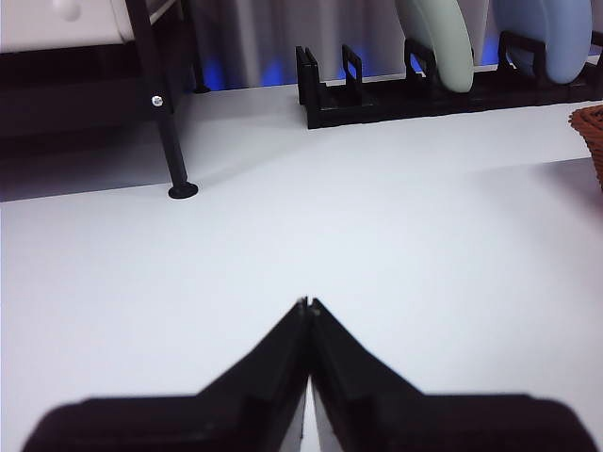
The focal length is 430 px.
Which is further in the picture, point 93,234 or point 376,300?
point 93,234

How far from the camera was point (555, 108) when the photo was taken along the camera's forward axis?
0.558 metres

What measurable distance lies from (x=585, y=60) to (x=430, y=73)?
0.629 ft

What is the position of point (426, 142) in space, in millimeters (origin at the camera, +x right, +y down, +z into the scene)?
(135, -97, 492)

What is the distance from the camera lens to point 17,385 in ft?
0.803

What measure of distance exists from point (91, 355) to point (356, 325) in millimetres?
162

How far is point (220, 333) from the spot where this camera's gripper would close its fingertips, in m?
0.152

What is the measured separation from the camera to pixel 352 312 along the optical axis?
0.907 ft

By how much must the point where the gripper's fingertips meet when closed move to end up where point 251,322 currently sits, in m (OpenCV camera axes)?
(-0.037, 0.035, 0.142)

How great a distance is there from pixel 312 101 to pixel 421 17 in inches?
6.26

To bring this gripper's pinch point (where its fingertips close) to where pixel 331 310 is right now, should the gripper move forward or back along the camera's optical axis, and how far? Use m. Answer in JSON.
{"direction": "forward", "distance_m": 0.147}

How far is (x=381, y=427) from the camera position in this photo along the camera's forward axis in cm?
5.2

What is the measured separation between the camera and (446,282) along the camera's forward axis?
0.295m

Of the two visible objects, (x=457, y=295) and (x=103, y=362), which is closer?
(x=103, y=362)

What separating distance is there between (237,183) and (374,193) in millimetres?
139

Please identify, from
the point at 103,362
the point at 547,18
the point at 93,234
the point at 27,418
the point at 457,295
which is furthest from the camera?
the point at 547,18

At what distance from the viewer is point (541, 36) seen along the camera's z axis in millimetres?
532

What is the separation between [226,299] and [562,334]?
8.22 inches

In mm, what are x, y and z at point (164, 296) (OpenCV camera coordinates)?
(-101, 49, 300)

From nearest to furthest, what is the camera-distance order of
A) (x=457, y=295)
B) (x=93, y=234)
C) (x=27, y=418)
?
1. (x=27, y=418)
2. (x=457, y=295)
3. (x=93, y=234)

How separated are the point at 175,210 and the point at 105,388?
0.189 m

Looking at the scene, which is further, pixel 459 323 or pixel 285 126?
pixel 285 126

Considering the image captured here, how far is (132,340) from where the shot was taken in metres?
0.268

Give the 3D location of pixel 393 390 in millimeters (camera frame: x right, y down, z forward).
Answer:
(16, 30, 79)

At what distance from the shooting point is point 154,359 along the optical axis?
0.838 ft

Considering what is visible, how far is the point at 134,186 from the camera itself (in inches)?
17.43

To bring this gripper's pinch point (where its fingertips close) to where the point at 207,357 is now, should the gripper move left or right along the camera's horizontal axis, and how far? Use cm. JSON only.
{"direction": "left", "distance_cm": 6.0}
